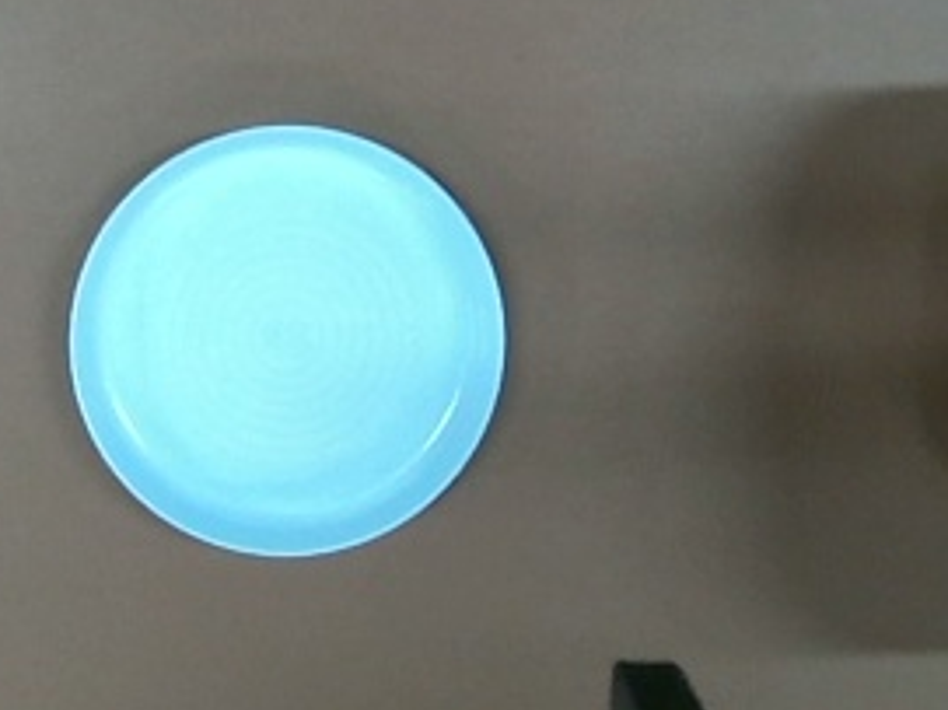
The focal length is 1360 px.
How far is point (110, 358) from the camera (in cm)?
58.8
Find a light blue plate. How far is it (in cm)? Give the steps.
Position in the image: (288, 334)
Endpoints: (71, 341), (501, 341)
Size in the image = 501 - 71 = 430 px
Actual size ≈ 18.5 cm
Depth = focal length * actual size / size in the image = 1360 * 18.5 / 430 = 58.5 cm
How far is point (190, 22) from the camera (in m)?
0.59
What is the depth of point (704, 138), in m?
0.60
